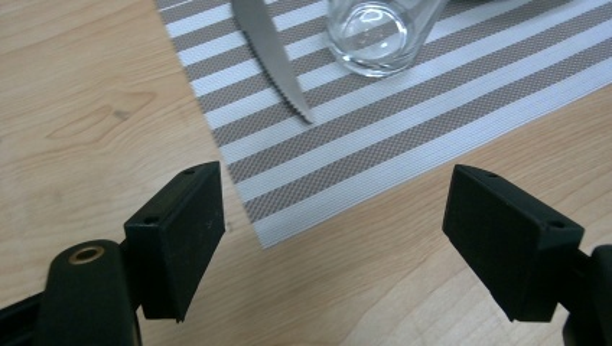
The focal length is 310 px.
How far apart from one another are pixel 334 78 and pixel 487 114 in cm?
9.0

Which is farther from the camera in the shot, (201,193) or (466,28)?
(466,28)

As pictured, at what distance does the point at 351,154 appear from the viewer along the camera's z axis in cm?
16.9

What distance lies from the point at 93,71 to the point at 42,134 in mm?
45

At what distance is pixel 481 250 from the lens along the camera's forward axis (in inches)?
3.36

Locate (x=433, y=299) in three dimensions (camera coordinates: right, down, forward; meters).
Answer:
(0.061, 0.060, 0.149)

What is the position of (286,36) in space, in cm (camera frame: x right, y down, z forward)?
(-1.2, -8.3, 19.0)

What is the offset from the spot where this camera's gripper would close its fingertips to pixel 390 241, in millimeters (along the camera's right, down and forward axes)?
(33, 27, 43)

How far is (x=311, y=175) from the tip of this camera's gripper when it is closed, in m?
0.05

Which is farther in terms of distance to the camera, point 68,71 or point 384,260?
point 68,71

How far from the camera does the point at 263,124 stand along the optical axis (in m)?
0.17

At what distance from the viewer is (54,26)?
190 millimetres

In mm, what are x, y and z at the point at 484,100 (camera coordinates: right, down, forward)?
(103, -42, 180)

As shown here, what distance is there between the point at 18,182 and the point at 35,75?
0.06 m

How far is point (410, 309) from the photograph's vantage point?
0.15 m

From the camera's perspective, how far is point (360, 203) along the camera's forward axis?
0.531 feet

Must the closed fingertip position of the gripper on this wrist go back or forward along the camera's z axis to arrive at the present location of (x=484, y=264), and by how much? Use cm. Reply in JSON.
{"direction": "back", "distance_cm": 2.9}

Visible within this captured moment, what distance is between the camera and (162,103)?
176 mm

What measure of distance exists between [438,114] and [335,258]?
0.10m

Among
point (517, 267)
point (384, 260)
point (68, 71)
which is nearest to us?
point (517, 267)

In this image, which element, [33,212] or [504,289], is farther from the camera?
[33,212]

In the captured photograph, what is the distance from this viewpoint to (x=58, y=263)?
0.204 ft

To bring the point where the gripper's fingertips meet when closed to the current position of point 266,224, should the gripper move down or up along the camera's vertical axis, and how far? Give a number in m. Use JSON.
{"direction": "down", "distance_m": 0.018}

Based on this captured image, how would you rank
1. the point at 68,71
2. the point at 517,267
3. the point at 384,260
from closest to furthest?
the point at 517,267 → the point at 384,260 → the point at 68,71

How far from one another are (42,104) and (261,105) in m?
0.12

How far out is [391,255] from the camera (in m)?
0.15

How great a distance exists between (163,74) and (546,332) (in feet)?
0.77
